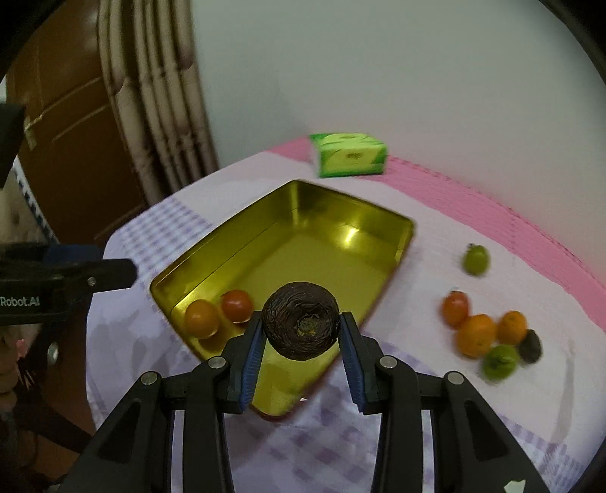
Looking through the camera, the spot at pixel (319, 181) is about 15.6 in away.
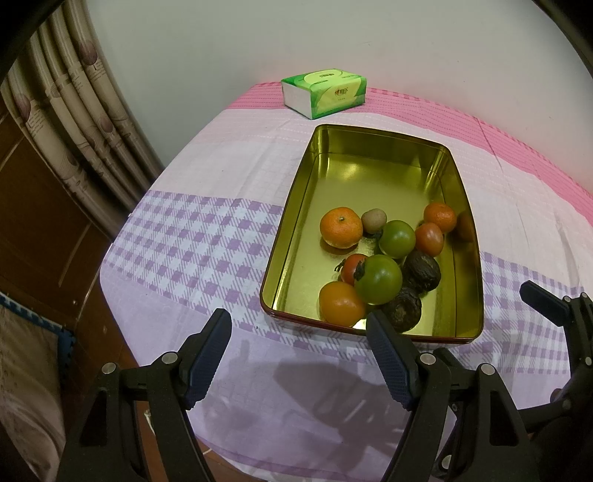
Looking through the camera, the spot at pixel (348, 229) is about 7.7 in away.
